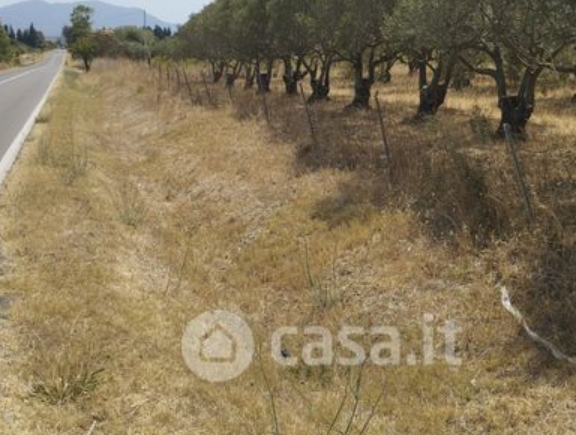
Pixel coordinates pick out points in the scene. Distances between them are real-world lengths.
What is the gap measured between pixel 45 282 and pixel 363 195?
20.1ft

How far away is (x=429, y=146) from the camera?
565 inches

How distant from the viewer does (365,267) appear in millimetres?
9075

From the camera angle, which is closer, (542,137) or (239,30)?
(542,137)

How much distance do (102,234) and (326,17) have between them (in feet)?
48.2

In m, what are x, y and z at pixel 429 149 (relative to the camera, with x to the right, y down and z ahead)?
(3.19, -1.54, 13.75)

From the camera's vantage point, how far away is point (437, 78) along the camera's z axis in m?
19.3

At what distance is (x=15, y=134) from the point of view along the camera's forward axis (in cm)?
1804

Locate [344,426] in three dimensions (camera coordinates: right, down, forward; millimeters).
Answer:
(479, 1739, 5376)

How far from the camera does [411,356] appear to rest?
6785mm

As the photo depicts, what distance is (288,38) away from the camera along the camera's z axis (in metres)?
28.1

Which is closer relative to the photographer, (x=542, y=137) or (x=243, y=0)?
(x=542, y=137)

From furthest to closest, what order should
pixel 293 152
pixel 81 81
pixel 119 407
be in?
pixel 81 81 → pixel 293 152 → pixel 119 407

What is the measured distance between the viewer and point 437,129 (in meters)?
16.0

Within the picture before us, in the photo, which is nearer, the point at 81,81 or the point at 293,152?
the point at 293,152

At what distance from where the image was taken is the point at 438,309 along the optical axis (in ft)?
24.7

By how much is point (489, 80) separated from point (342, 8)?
56.2 feet

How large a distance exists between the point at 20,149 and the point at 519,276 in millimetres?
12132

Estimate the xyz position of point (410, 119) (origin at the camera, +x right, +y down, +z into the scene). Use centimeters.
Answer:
(406, -327, 2023)

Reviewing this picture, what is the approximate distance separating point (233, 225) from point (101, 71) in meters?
64.2

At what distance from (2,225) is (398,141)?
9567 mm

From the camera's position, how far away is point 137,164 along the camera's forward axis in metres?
18.0

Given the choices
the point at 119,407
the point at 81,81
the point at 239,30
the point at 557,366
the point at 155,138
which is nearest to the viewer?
the point at 119,407
